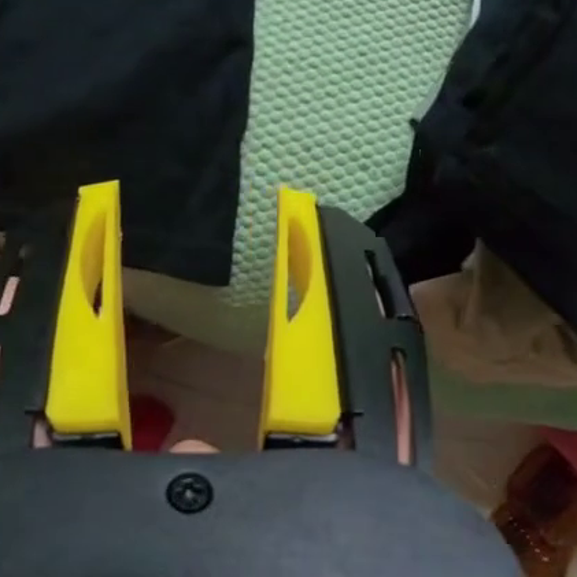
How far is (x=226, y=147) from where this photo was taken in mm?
177

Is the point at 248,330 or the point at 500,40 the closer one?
the point at 500,40

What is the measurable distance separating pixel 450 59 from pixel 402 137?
5.8 centimetres

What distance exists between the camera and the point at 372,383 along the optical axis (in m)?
0.076

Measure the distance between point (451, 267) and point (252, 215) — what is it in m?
0.097

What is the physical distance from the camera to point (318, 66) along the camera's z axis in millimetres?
180

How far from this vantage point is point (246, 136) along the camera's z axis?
0.182m

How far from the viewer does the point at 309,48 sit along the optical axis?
7.01 inches

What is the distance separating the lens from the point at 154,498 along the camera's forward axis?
4.9cm

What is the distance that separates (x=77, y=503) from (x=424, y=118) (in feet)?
0.599

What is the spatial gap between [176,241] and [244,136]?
6.5cm

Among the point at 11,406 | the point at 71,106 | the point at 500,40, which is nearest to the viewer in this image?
the point at 11,406

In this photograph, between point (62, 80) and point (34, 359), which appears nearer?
point (34, 359)

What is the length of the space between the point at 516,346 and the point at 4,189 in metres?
0.273

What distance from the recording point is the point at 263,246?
0.632 ft

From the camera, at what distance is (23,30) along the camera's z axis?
0.150 meters

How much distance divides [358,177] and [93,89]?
148mm

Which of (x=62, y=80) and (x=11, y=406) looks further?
(x=62, y=80)

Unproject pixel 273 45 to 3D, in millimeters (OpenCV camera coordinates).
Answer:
(-3, -127, 177)

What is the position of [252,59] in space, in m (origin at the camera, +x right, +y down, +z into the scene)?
(-0.015, -0.116, 0.171)

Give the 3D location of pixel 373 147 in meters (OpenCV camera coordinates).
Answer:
(0.046, -0.070, 0.188)

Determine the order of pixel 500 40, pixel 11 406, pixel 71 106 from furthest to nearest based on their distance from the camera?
pixel 71 106 > pixel 500 40 > pixel 11 406

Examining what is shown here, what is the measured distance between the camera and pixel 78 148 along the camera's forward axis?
17.1 centimetres
